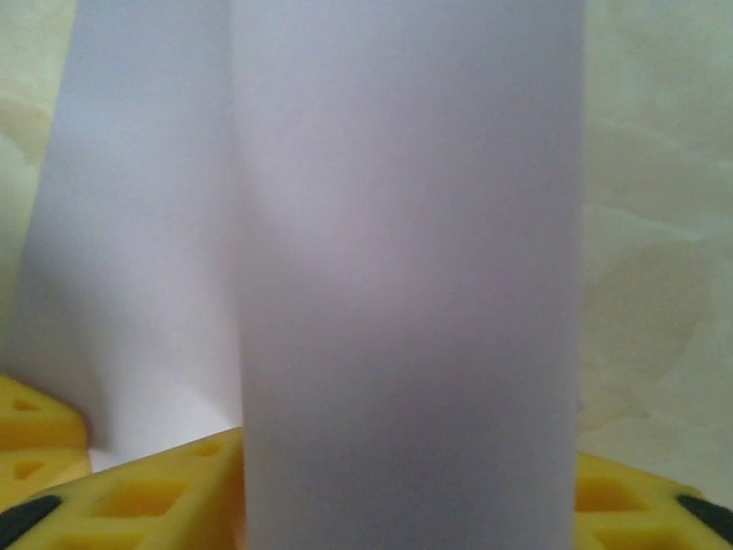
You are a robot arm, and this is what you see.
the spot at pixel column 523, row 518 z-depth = 0.061 m
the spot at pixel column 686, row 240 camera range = 0.078 m
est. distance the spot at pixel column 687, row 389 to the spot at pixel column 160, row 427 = 0.119 m
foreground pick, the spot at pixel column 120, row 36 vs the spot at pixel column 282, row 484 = the spot at pixel column 282, row 484
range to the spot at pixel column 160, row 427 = 0.115 m
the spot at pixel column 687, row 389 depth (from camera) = 0.084 m
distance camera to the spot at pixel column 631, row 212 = 0.079 m
